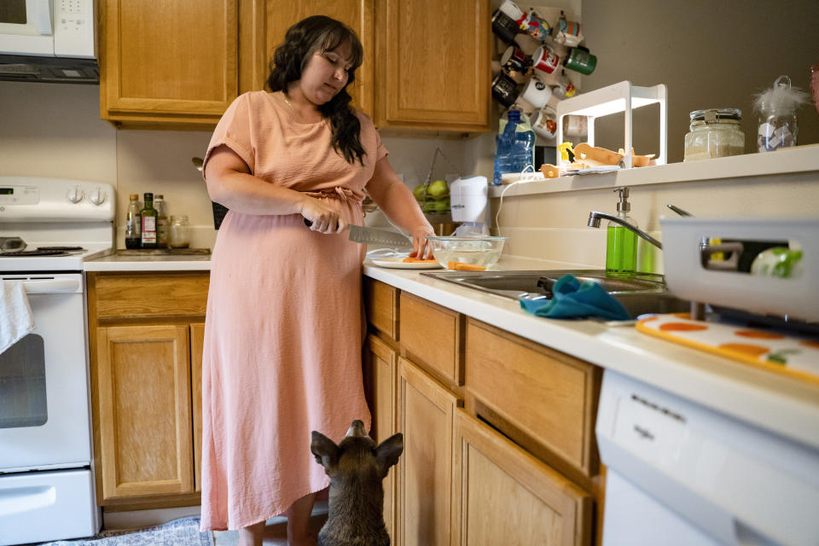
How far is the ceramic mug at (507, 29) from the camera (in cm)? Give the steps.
Edge pixels: (492, 13), (519, 32)
True span ≈ 12.3 cm
Span in the image = √((519 − 492)² + (32 − 13)²) = 33 px
Focal length ≈ 600 px
Distance from the camera = focal length × true span / span in the image = 600 × 12.3 / 33 = 223.6 cm
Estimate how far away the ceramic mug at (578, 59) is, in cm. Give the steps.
Edge pixels: (566, 56), (596, 67)
True span ≈ 11.8 cm
Span in the image = √((596 − 566)² + (67 − 56)²) = 32 px
Distance from the camera = focal length × true span / span in the image = 600 × 11.8 / 32 = 221.2 cm
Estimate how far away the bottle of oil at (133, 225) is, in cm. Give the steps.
Edge pixels: (133, 193), (132, 249)
True span ≈ 20.9 cm
Span in the image = √((133 − 132)² + (249 − 193)²) = 56 px
Distance from the camera = focal length × true span / span in the image = 600 × 20.9 / 56 = 223.9 cm
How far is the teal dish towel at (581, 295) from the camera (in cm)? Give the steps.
Edge pixels: (519, 302), (622, 304)
True span ≈ 13.1 cm
Span in the image = √((622 − 519)² + (304 − 302)²) = 103 px
Distance from the camera = focal length × true span / span in the image = 600 × 13.1 / 103 = 76.3 cm
